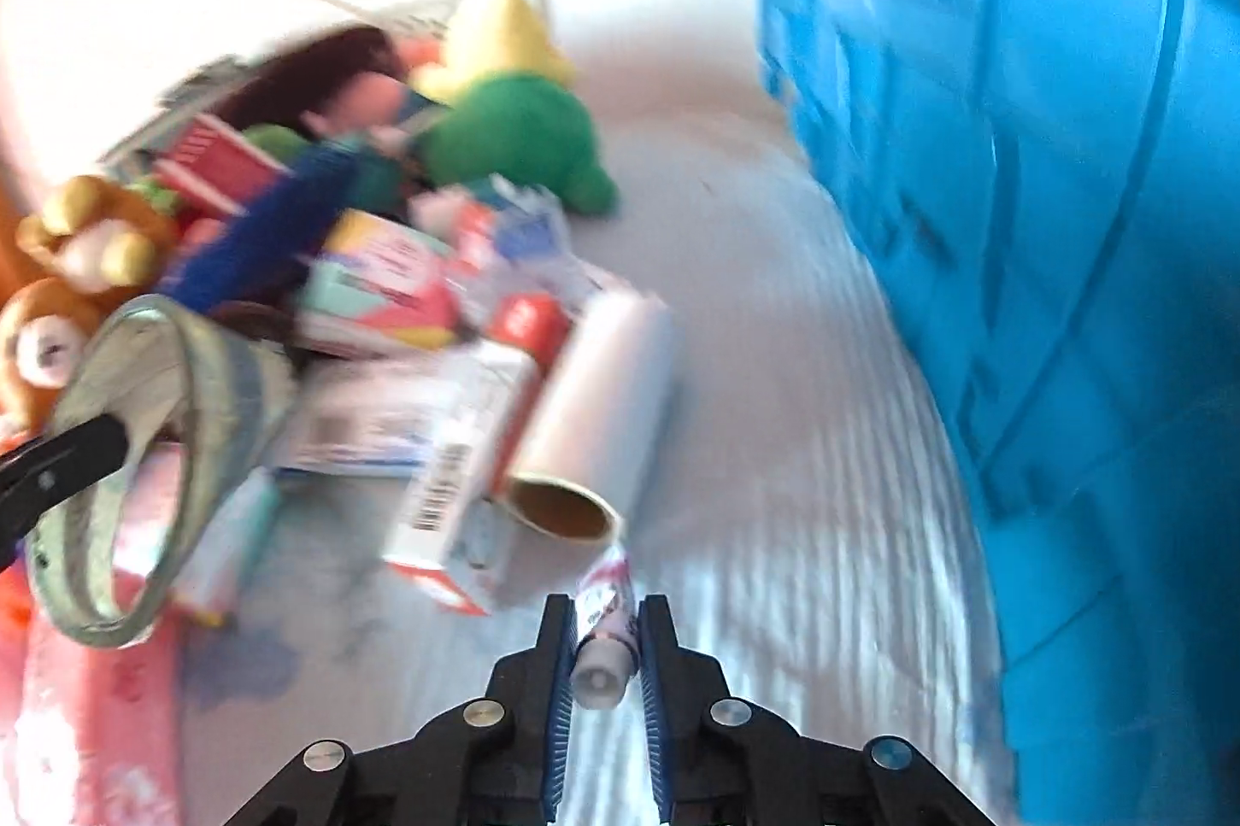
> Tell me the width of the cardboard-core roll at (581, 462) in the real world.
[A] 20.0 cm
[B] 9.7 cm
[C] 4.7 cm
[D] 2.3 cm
[C] 4.7 cm
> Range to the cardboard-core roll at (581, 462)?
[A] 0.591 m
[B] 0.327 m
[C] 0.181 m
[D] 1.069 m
[C] 0.181 m
